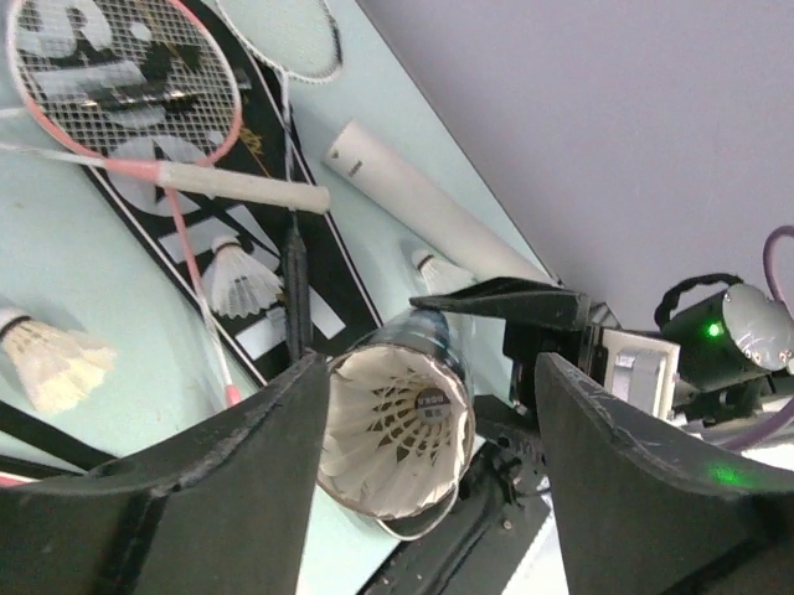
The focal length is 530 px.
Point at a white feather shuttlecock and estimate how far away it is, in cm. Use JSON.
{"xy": [398, 436], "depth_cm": 20.3}
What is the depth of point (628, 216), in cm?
82.8
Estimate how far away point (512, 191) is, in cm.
92.6
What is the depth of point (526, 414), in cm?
36.9
